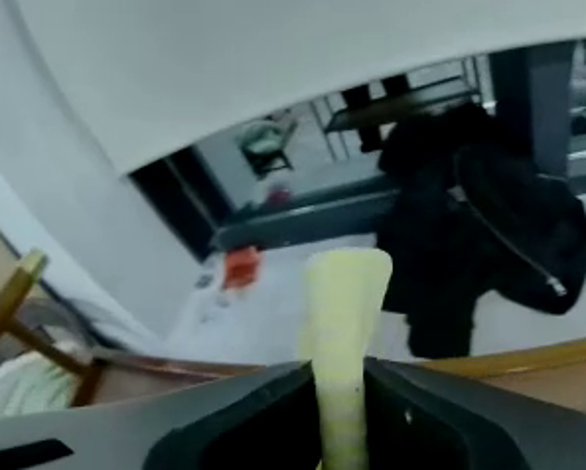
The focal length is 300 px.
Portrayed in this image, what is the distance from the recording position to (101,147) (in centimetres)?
64.2

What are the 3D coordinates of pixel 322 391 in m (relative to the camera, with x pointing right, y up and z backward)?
(0.009, -0.053, -0.094)

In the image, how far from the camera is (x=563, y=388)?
0.117 m

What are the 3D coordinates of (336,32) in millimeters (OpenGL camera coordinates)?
(53, 280, -359)

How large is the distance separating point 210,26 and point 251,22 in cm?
7.0

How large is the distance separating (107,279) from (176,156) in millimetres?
403

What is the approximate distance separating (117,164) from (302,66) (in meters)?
0.514

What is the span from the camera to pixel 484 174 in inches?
17.46

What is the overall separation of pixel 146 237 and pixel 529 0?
91.3 cm

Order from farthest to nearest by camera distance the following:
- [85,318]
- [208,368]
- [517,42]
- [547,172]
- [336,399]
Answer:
1. [85,318]
2. [547,172]
3. [517,42]
4. [208,368]
5. [336,399]

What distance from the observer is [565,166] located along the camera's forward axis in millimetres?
411

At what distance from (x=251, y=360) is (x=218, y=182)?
0.624 metres

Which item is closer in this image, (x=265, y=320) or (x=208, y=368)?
(x=208, y=368)

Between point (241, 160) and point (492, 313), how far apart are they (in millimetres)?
1024

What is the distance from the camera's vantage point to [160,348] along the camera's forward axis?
765 mm

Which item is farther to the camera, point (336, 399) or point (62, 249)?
point (62, 249)

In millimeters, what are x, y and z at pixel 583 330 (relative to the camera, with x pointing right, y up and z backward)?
(443, -160, -327)

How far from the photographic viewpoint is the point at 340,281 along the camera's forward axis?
10.2 cm

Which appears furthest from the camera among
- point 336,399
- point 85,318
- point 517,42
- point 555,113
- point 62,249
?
point 85,318

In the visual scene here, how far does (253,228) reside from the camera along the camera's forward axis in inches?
34.26

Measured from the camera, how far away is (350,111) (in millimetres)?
1291

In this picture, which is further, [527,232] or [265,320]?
[265,320]

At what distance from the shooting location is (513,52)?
36.8 centimetres
